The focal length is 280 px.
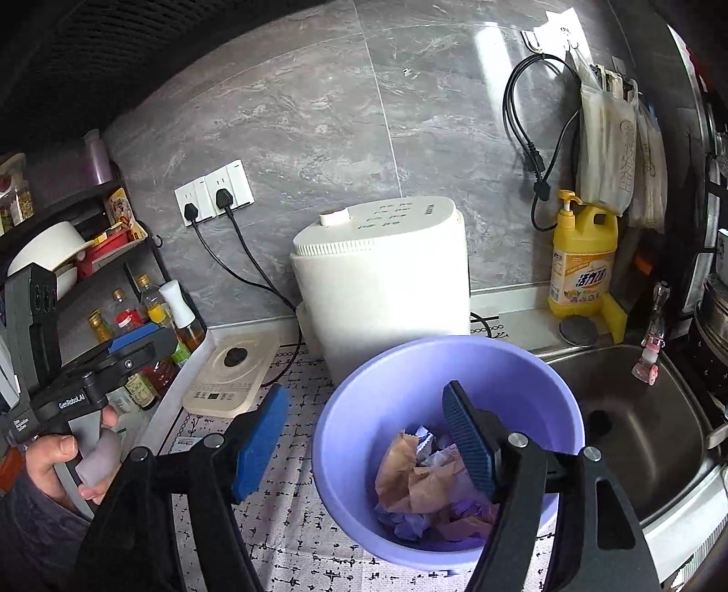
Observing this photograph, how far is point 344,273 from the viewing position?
0.27 meters

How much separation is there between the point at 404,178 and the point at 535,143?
0.25m

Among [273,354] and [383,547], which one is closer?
[383,547]

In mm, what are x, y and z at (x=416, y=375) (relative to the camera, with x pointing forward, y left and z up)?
(257, -49, -60)

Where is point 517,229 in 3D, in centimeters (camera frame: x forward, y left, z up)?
(43.9, -27.9, 15.0)

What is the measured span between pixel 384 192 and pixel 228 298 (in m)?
0.40

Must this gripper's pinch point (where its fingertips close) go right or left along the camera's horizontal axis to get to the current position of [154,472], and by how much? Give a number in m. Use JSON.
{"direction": "left", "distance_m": 0.066}

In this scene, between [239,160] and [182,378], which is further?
[182,378]

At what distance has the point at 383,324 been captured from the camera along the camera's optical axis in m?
0.29

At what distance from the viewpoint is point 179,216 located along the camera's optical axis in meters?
0.47

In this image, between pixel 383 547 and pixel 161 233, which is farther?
pixel 161 233

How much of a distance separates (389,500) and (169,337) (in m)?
0.23

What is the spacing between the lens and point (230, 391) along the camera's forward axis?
45.1 centimetres

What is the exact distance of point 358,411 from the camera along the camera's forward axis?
23.3cm

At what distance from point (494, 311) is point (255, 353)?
1.607ft

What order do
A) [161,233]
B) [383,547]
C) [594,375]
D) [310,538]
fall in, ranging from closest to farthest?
[383,547] < [310,538] < [594,375] < [161,233]

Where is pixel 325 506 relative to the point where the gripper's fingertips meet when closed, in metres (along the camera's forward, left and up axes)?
(0.010, 0.025, -0.081)

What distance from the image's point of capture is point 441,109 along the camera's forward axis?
0.35 metres

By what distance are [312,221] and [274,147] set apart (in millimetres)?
153

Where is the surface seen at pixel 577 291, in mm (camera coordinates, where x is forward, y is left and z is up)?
(402, -390, 38)

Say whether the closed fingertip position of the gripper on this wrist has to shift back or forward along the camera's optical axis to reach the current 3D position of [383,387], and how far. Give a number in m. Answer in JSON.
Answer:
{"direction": "forward", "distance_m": 0.119}

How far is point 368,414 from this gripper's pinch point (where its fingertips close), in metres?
0.13

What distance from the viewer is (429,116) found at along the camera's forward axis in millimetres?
357

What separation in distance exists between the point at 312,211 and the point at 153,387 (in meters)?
0.50

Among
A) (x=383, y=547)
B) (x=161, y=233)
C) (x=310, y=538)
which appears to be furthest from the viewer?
(x=161, y=233)

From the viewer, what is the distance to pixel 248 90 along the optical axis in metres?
0.34

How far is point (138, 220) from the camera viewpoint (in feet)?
1.51
